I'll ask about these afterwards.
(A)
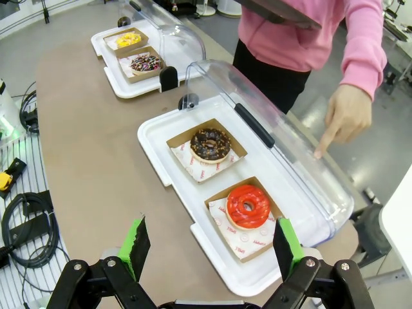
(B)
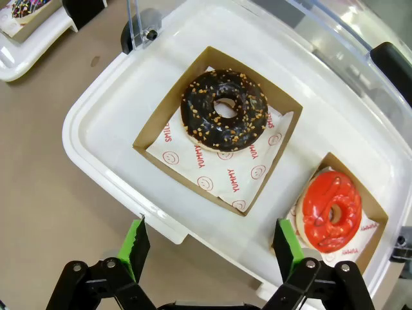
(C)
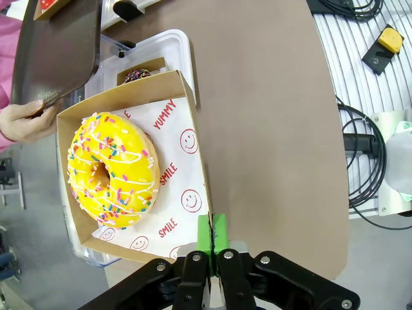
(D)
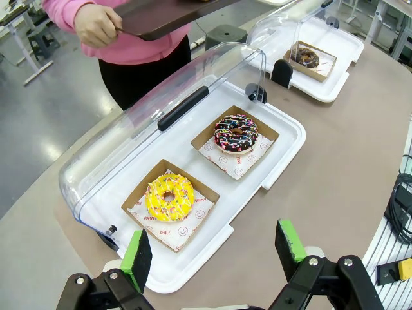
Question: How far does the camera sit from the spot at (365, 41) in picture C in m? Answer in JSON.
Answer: {"answer_m": 0.438}

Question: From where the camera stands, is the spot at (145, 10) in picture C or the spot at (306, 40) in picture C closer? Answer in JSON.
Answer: {"answer": "spot at (306, 40) in picture C"}

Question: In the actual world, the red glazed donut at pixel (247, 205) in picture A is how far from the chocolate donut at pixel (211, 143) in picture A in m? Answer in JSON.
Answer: {"answer_m": 0.165}

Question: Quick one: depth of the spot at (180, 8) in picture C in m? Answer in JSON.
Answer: {"answer_m": 0.461}

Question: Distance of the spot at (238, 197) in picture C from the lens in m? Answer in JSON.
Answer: {"answer_m": 0.419}

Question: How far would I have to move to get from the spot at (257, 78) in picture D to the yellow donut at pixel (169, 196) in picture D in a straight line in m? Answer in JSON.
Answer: {"answer_m": 0.306}

